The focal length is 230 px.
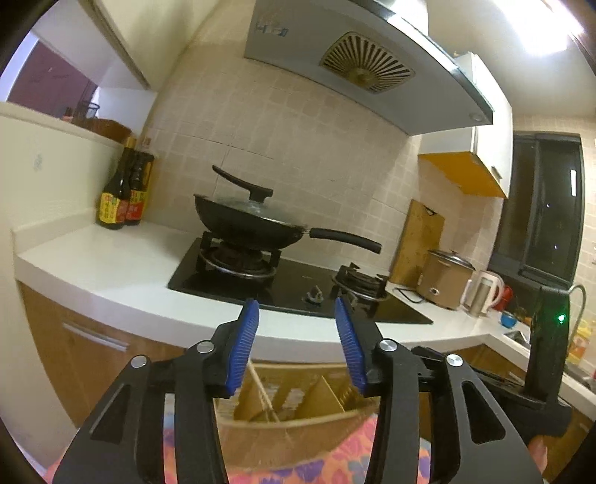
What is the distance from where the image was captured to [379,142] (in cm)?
95.4

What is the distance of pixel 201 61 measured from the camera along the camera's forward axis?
0.642 metres

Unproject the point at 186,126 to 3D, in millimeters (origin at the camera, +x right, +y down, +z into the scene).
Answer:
(-424, -460, 710)

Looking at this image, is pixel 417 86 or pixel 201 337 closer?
pixel 201 337

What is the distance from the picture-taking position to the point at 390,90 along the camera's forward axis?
0.690 m

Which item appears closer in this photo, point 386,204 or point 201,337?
point 201,337

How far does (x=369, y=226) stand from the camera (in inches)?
41.08

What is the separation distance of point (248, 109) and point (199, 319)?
31.22 inches

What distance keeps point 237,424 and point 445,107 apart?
3.391 feet

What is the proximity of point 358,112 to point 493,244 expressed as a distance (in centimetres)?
124.6

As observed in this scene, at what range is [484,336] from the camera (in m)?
0.627

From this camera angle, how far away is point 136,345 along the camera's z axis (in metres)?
0.287

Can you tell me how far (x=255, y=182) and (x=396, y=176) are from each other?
2.230 feet

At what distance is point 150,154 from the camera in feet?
1.964

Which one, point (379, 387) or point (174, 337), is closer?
point (379, 387)

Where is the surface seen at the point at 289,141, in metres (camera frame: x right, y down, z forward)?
(-0.031, -0.422, 0.844)

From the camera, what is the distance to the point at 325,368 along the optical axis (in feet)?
0.791

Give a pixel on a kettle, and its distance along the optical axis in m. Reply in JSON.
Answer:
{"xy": [484, 294], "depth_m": 0.830}

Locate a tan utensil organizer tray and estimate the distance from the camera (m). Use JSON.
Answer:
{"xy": [298, 404], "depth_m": 0.248}
